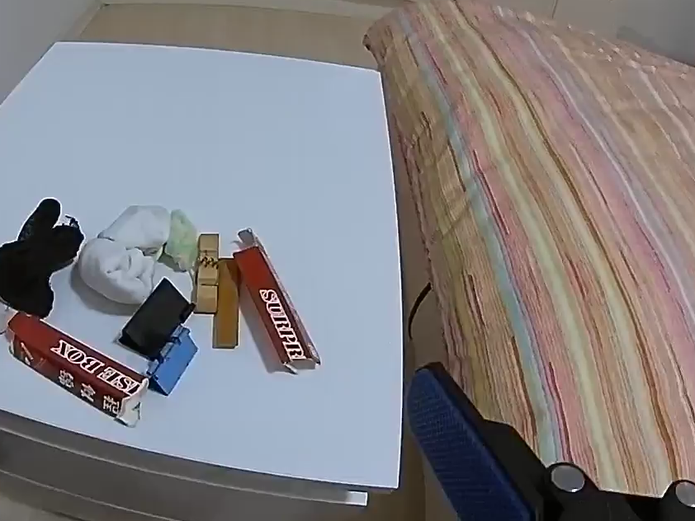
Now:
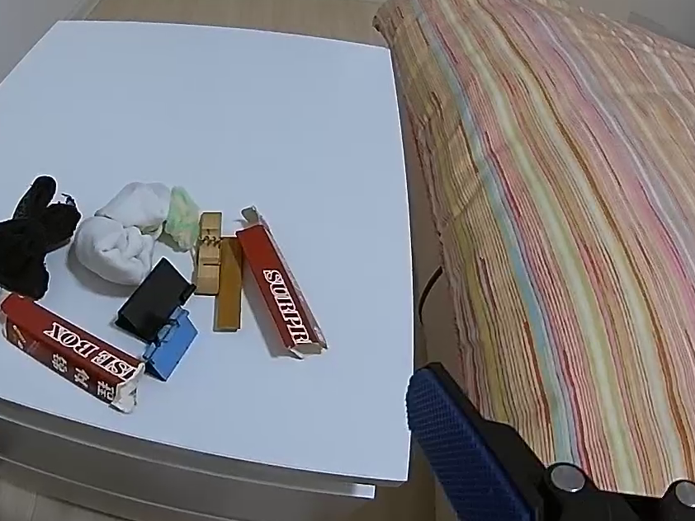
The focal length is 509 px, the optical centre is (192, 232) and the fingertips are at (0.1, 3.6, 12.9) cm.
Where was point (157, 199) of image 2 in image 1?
[157, 222]
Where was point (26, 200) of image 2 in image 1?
[32, 222]
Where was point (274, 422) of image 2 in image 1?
[270, 430]
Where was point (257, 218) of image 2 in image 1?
[253, 239]
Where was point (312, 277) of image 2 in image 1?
[305, 296]
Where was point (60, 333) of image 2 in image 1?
[67, 350]
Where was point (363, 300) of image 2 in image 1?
[355, 316]
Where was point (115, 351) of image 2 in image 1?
[120, 367]
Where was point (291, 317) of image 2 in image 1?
[286, 334]
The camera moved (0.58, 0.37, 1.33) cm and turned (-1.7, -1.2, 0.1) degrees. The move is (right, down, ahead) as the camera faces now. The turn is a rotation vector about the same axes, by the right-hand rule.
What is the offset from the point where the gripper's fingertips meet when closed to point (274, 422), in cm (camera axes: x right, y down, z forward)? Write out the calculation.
Same point in image 1: (270, 430)
Lens distortion: small
Corrected for the turn = (270, 430) rotated by (1.7, 1.2, -0.1) degrees = (280, 413)
Disparity in y = 413 - 422 = -9 px, too small to triangulate
Estimated depth ≈ 22.4 cm
Right of the camera ≈ 3.8 cm
Down from the camera ≈ 8.9 cm
From the fingertips = (right, down, depth) - fingertips = (3.8, 8.9, 22.4) - (0.1, 3.6, 12.9) = (3.7, 5.3, 9.5) cm
Would the fingertips close on that exact spot? no
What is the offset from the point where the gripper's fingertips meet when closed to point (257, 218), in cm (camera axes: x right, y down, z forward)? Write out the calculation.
Same point in image 1: (253, 239)
Lens distortion: small
Corrected for the turn = (253, 239) rotated by (1.7, 1.2, -0.1) degrees = (264, 224)
Disparity in x = 264 - 257 = 7 px, too small to triangulate
Estimated depth ≈ 29.5 cm
Right of the camera = (x - centre x) · depth / focal length = (257 - 192) · 29.5 / 509 = 3.8 cm
Down from the camera = (y - centre y) · depth / focal length = (218 - 232) · 29.5 / 509 = -0.8 cm
From the fingertips = (right, down, depth) - fingertips = (3.8, -0.8, 29.5) - (0.1, 3.6, 12.9) = (3.7, -4.4, 16.6) cm
Would the fingertips close on that exact spot? no
